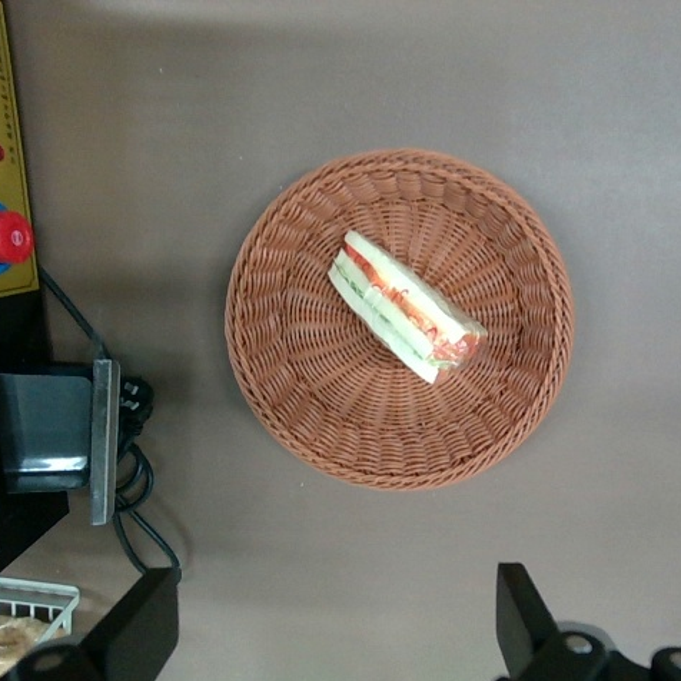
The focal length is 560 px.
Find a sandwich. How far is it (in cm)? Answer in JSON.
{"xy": [404, 306], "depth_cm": 41.8}
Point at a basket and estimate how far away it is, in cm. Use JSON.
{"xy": [286, 388], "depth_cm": 51.3}
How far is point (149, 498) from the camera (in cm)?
57.3
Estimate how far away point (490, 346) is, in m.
0.514
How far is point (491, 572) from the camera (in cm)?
59.4
